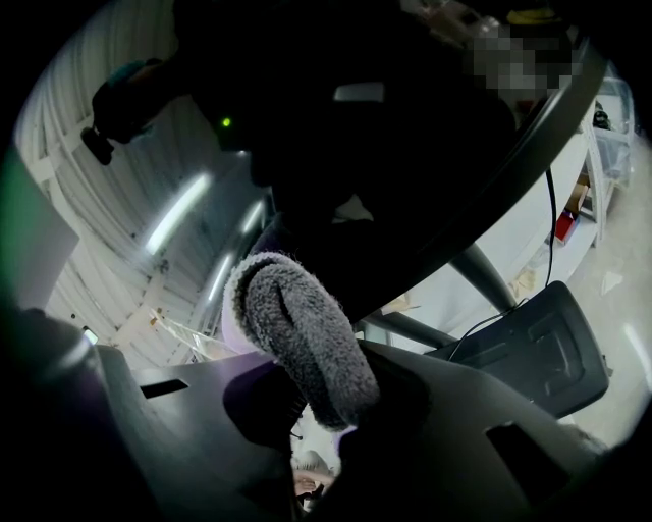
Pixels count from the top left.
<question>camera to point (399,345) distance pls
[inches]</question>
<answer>Approx. 21.8 inches</answer>
